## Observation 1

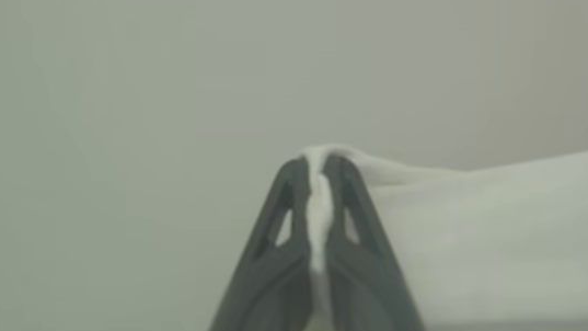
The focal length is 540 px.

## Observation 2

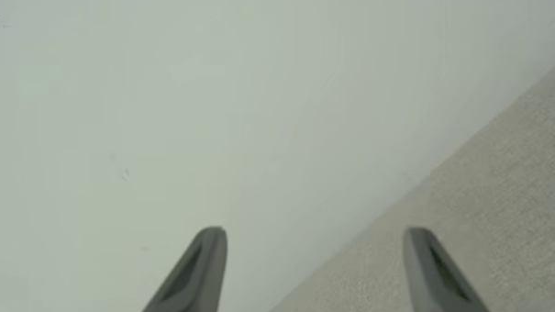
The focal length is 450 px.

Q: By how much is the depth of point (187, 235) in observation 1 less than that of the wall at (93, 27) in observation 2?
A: 20.4 cm
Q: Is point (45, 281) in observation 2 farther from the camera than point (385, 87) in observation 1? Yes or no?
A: yes
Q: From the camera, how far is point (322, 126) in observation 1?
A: 35.5 cm
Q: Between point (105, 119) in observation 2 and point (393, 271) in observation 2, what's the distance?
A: 47.5 cm
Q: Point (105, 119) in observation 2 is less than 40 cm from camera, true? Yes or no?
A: no
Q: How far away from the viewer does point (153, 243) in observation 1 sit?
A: 41.1 cm
